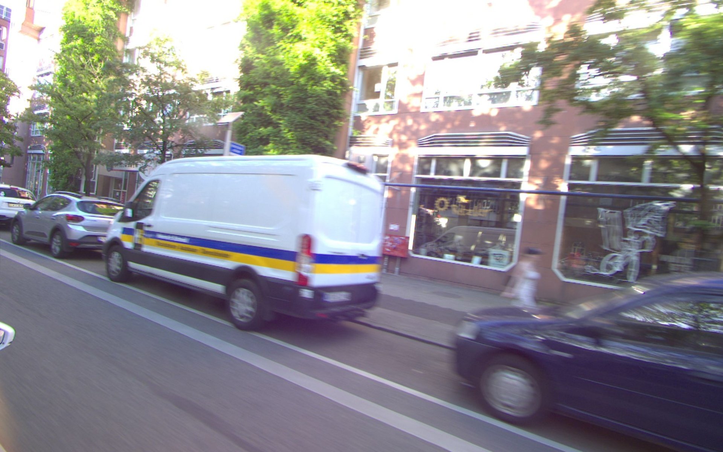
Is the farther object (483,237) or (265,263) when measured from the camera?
(483,237)

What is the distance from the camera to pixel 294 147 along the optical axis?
14.0 metres

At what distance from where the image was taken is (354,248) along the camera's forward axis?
541 cm

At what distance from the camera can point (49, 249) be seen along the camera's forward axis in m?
10.6

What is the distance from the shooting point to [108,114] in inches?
725

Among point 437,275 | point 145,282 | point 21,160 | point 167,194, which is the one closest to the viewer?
point 167,194

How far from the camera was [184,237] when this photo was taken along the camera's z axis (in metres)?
6.00

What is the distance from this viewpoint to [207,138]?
2064 centimetres

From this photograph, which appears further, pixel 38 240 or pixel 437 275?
pixel 437 275

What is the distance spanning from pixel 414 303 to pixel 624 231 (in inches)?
257

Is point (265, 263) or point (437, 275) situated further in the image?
point (437, 275)

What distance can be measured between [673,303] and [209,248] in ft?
18.1

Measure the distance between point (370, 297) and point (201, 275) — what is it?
2.62 m

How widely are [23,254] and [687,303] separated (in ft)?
41.4

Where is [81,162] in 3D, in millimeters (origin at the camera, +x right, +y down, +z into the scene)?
(-16614, -4175, 21947)

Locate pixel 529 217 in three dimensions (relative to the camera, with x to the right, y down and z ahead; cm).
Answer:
(523, -56, 1170)

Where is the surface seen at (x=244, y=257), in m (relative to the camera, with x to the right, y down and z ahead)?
(-1.66, 0.29, 5.19)

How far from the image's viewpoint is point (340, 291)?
16.6 ft

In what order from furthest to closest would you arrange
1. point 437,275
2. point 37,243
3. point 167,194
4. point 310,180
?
point 437,275 → point 37,243 → point 167,194 → point 310,180

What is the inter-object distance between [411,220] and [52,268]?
34.3ft

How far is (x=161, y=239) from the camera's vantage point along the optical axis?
6357 mm

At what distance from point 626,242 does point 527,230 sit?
259 cm

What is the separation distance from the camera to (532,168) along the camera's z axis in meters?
11.7
